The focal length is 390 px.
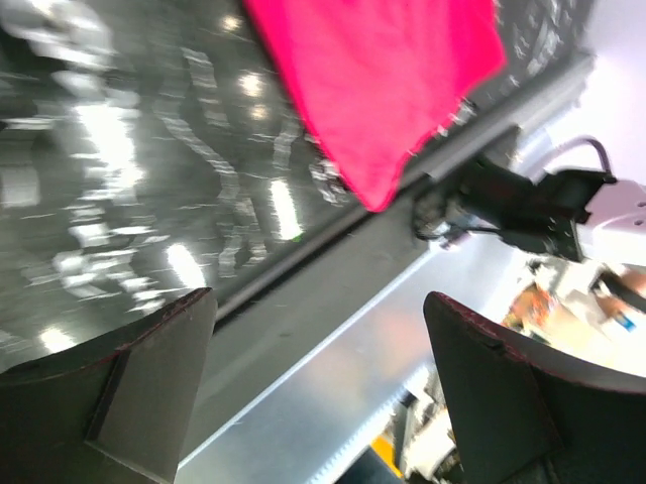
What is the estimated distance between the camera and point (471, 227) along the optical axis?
19.70 inches

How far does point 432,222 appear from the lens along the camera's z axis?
446mm

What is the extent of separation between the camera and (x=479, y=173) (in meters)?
0.43

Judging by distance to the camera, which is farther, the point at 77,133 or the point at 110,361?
the point at 77,133

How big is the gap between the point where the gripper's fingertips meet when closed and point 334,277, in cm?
23.5

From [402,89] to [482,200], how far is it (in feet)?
0.62

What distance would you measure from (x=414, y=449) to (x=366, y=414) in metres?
0.40

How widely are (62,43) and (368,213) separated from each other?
26.7 centimetres

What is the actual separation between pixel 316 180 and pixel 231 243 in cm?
8.0

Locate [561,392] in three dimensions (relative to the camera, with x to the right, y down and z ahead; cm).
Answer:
(3.9, 2.4, 6.5)

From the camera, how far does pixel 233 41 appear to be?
20.5cm

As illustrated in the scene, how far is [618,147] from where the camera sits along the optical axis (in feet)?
2.05

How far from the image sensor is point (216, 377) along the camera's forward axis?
0.34m

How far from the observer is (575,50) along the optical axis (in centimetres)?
51.2

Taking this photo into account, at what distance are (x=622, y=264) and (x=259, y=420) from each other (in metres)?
0.38

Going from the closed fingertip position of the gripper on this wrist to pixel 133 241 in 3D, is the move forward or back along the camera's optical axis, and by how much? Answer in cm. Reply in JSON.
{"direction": "forward", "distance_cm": 7.5}

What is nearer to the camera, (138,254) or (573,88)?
(138,254)

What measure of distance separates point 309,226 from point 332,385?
0.891 ft

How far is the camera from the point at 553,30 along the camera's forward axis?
1.436 feet

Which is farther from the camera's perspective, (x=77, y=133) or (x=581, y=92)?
(x=581, y=92)

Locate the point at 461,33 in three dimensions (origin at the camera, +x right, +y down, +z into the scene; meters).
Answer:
(0.109, -0.169, 0.311)

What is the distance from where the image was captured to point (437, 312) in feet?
0.44

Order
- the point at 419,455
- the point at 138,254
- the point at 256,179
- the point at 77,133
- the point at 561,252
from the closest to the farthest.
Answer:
1. the point at 77,133
2. the point at 138,254
3. the point at 256,179
4. the point at 561,252
5. the point at 419,455

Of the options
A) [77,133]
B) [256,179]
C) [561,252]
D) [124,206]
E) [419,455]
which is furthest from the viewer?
[419,455]

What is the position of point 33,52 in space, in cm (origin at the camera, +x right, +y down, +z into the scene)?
(-11.5, -7.6, 15.4)

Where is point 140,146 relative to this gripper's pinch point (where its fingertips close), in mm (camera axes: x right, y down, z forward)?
(-92, -70, 50)

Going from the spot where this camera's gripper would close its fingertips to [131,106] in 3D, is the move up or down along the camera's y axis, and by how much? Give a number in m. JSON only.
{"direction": "up", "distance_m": 0.086}
